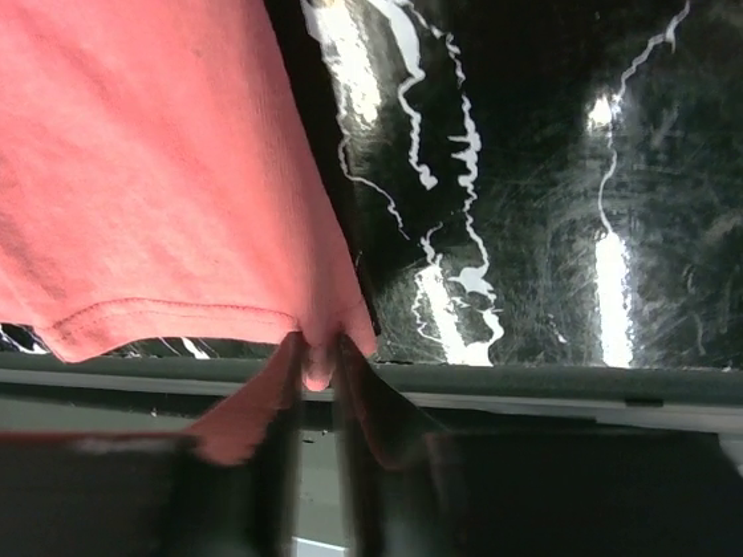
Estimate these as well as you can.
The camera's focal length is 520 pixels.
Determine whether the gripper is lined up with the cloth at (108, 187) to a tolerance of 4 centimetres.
no

